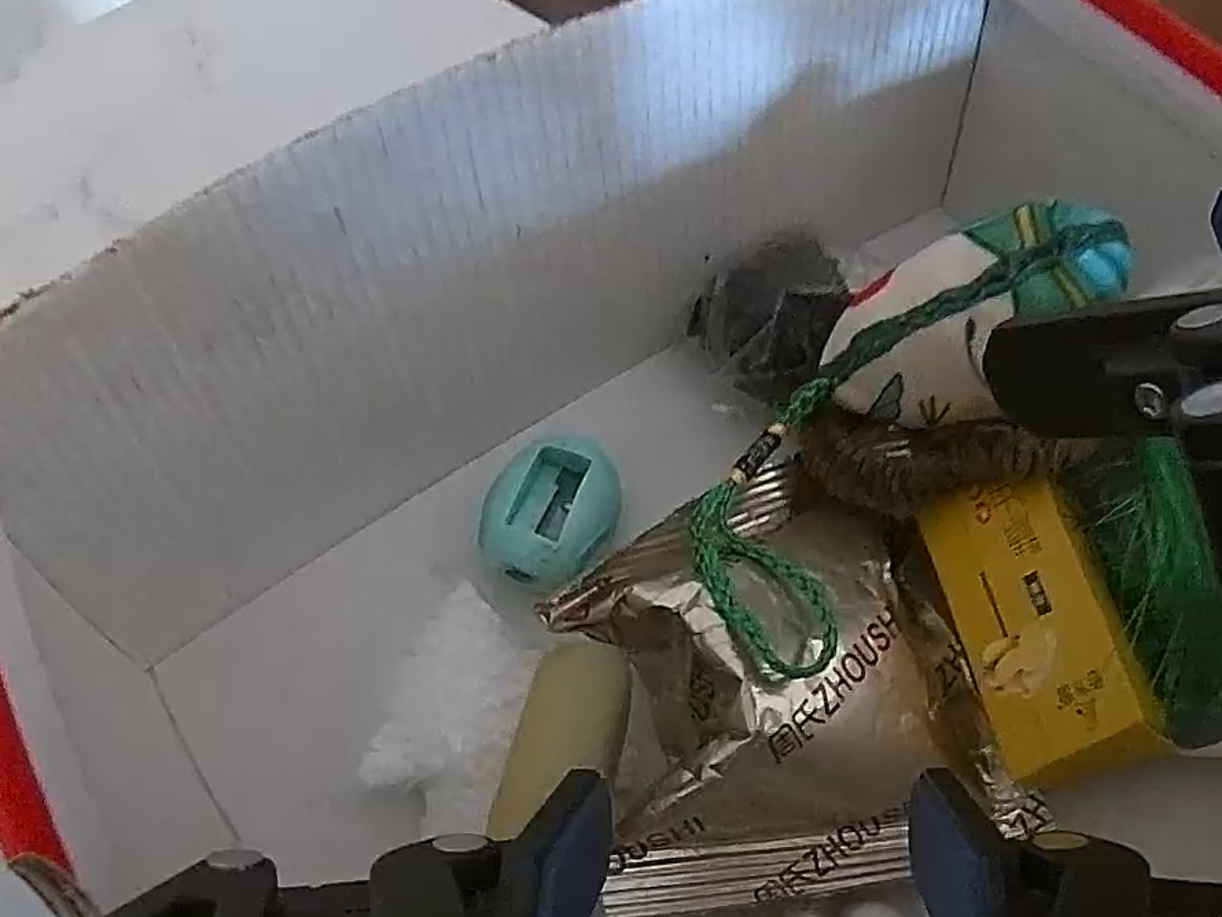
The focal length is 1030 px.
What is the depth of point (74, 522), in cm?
17.9
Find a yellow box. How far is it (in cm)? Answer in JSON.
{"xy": [1073, 709], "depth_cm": 19.9}
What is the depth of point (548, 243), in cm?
22.5
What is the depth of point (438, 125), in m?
0.182
